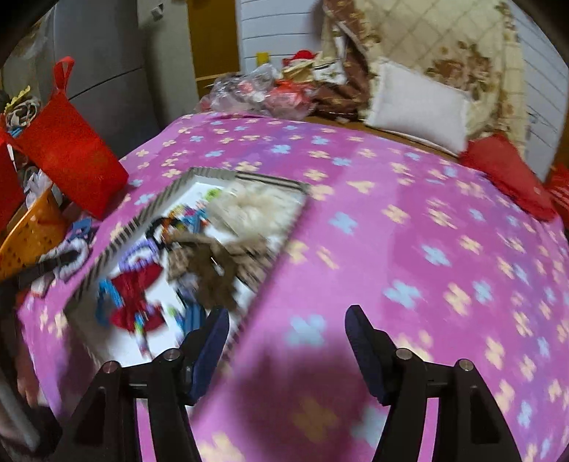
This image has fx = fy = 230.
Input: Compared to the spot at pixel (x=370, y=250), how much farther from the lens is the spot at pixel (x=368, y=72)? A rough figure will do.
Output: 43 cm
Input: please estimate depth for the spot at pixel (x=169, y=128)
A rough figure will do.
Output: 63 cm
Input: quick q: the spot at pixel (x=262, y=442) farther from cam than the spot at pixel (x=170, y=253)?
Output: No
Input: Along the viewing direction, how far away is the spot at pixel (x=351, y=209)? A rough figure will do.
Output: 34 cm
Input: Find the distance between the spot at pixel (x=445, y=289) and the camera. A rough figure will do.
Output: 23 cm
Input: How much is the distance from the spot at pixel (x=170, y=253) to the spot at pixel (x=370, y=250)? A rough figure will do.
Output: 26 cm
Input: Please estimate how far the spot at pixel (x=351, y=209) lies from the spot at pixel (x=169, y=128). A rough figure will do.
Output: 65 cm
